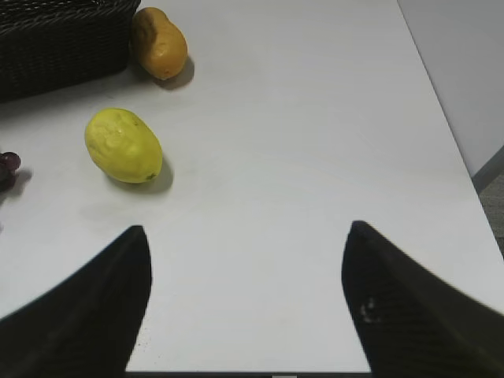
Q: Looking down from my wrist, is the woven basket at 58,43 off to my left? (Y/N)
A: Y
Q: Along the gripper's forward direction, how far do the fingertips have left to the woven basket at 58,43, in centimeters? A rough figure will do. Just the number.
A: 38
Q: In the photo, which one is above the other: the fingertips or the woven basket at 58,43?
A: the woven basket at 58,43
